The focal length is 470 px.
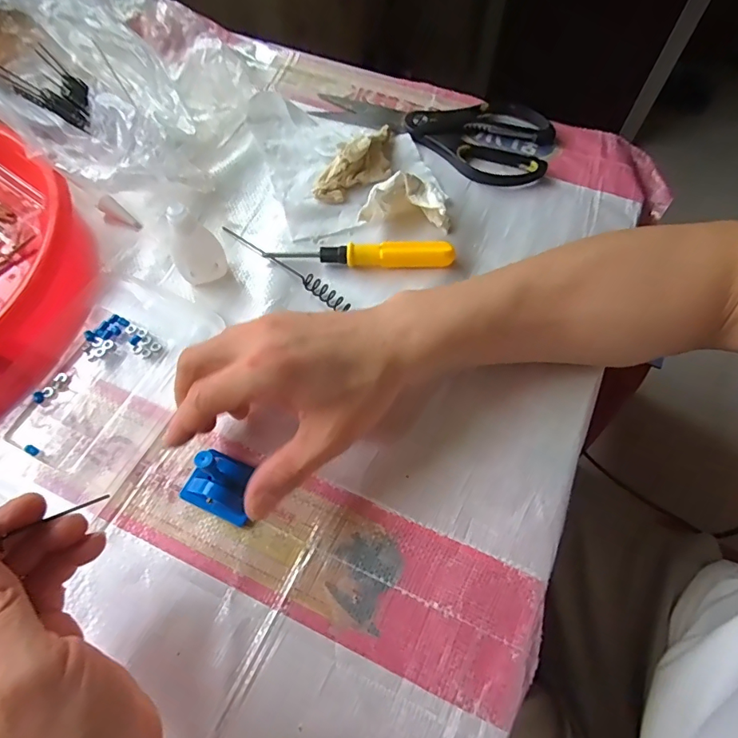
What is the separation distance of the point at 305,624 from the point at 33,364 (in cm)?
26.1

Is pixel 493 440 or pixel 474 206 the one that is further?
pixel 474 206

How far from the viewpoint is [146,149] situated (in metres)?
0.362

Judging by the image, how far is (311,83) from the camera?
0.479m

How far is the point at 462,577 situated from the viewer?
25.6cm

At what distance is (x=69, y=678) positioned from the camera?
0.164m

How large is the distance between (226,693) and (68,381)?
0.222m

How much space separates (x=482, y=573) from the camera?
257mm

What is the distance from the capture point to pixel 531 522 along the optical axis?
0.272 m

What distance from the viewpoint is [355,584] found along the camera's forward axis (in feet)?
0.842

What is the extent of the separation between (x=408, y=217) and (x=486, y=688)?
1.054ft

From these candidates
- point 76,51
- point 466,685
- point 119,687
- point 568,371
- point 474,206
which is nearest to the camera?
point 119,687

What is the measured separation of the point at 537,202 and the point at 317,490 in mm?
304

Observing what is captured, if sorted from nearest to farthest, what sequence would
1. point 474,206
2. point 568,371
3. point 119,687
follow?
point 119,687
point 568,371
point 474,206

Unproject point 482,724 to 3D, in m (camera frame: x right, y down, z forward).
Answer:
(0.056, 0.176, 0.228)

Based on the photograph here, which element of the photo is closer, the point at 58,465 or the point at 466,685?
the point at 466,685

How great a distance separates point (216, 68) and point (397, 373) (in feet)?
1.181

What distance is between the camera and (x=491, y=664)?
239mm

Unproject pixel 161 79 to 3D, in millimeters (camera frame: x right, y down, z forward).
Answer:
(-181, -252, 411)

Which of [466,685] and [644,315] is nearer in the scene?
[466,685]

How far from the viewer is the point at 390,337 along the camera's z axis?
0.260 meters

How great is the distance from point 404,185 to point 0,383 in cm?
32.5

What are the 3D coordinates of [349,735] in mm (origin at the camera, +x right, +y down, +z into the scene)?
(-10, 179, 225)
